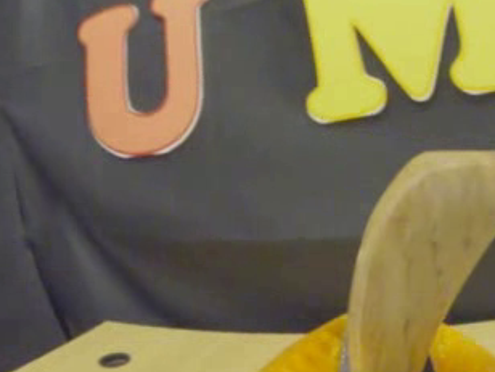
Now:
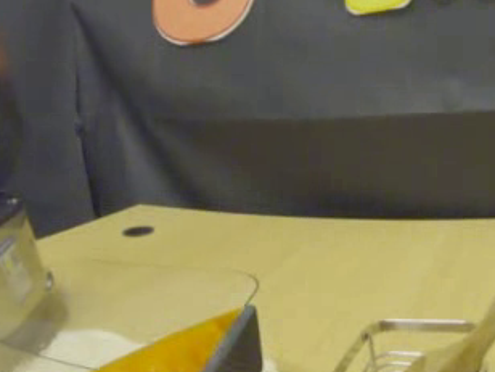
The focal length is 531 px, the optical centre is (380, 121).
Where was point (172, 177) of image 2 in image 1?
[139, 294]
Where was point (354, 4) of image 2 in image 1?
[318, 111]
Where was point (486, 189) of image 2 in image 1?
[489, 299]
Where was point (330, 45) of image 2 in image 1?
[295, 157]
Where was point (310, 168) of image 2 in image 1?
[289, 288]
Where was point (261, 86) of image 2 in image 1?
[220, 202]
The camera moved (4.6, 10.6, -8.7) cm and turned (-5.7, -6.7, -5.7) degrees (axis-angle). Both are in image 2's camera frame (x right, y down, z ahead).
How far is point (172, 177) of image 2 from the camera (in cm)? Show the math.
Same point in image 1: (139, 294)
Lens distortion: too large to triangulate
Depth by eye ≈ 103.5 cm
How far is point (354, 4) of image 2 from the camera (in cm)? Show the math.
Same point in image 1: (318, 111)
Lens distortion: too large to triangulate
Depth by eye ≈ 78.3 cm
